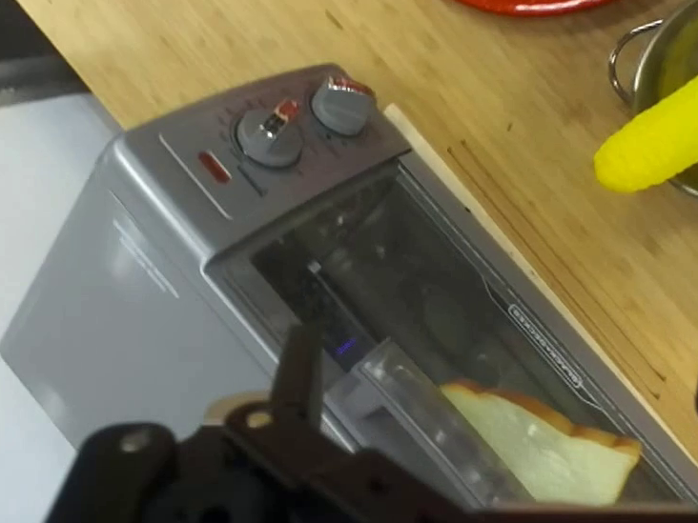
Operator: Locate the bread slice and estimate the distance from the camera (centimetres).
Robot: (553, 443), 41.1 centimeters
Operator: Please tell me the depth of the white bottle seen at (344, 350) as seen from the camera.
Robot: Not visible.
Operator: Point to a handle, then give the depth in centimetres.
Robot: (434, 426), 27.4 centimeters
